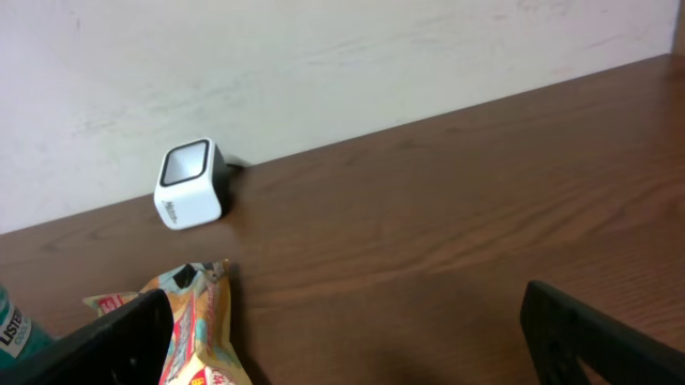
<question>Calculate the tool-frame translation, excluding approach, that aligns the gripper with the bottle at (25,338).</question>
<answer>10.0 inches to the left / 6.0 inches down</answer>
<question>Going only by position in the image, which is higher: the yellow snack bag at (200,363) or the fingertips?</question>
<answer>the fingertips</answer>
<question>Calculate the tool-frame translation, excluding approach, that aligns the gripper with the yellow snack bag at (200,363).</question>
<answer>3.8 inches to the left / 5.3 inches down</answer>
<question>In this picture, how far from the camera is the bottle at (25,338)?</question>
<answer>10.9 inches</answer>
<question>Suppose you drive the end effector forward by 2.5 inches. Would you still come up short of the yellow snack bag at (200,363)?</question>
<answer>yes</answer>
